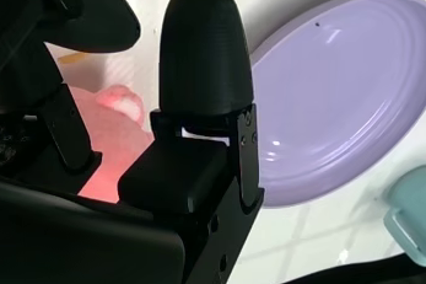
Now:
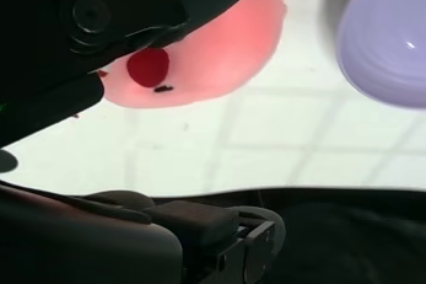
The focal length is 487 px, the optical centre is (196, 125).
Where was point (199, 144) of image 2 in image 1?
out of view
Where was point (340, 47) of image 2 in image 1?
hidden
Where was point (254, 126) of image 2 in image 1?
hidden
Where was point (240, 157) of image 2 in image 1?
out of view
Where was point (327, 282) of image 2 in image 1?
out of view
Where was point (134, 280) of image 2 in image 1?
on the gripper
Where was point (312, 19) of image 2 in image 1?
hidden
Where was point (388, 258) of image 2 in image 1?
out of view
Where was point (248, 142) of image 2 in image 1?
hidden
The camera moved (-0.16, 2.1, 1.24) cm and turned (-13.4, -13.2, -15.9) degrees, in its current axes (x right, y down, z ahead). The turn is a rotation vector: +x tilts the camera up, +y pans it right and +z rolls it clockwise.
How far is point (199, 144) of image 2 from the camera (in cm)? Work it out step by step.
Same point in image 1: out of view, so can't triangulate
Estimated depth ≈ 48.6 cm
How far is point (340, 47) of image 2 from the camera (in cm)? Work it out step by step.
Same point in image 1: hidden, so can't triangulate
Estimated depth ≈ 33.4 cm
